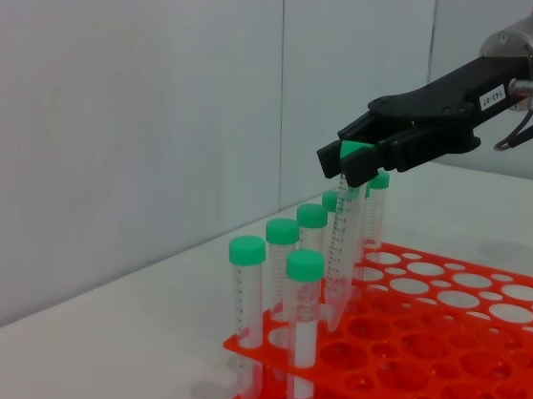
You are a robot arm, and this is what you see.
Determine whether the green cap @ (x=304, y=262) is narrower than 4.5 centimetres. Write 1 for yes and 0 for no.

1

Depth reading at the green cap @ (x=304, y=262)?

The green cap @ (x=304, y=262) lies at roughly 31.3 centimetres from the camera.

